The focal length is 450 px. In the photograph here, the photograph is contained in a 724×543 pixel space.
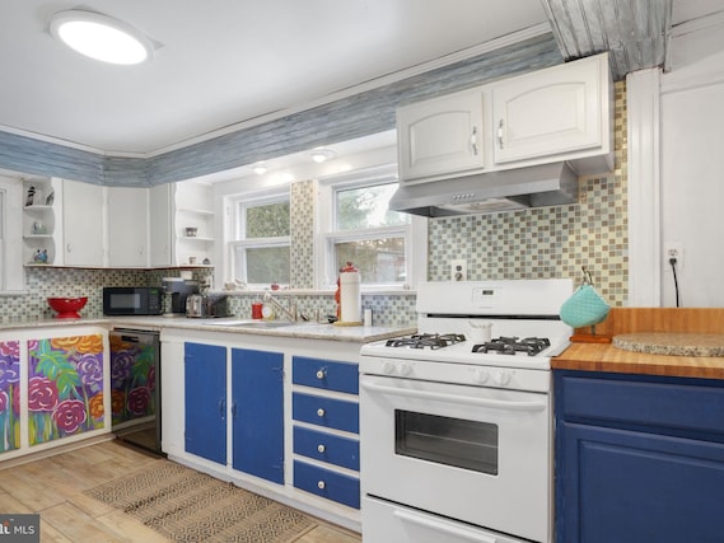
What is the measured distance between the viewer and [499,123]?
1991 mm

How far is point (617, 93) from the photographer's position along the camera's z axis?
2.03 metres

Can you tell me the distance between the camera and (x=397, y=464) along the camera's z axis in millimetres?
1835

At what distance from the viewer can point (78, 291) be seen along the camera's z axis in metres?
3.91

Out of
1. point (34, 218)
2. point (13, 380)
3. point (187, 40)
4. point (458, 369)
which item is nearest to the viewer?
point (458, 369)

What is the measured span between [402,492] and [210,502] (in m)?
1.23

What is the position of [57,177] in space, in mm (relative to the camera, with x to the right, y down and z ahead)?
(-2470, -764, 3630)

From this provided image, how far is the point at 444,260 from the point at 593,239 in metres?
0.75

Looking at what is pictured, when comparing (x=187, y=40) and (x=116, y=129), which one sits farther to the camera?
(x=116, y=129)

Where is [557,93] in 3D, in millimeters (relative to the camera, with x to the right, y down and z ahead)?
(810, -736, 1864)

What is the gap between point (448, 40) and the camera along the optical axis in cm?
224

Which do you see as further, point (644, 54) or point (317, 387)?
point (317, 387)

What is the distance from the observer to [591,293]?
184 centimetres

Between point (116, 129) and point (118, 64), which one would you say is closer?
point (118, 64)

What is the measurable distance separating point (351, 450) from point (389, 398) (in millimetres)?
446

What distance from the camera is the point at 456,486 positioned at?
170 cm

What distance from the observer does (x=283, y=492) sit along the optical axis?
2399 mm

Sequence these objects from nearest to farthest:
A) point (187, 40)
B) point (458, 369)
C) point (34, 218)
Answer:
point (458, 369) < point (187, 40) < point (34, 218)

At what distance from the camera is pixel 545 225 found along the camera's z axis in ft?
7.20

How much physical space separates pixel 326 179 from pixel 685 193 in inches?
82.1

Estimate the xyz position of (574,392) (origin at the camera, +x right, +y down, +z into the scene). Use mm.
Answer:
(721, 410, 1531)

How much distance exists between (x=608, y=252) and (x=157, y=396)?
2.90 m

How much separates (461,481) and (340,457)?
680 mm
